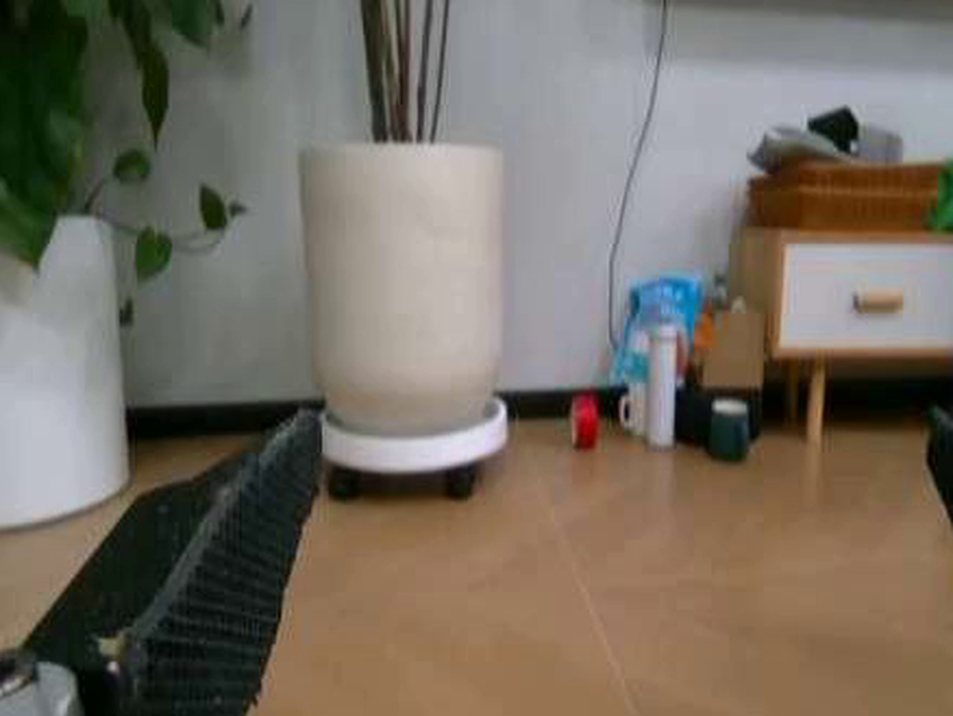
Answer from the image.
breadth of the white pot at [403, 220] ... 1.2 ft
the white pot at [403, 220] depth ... 4.1 ft
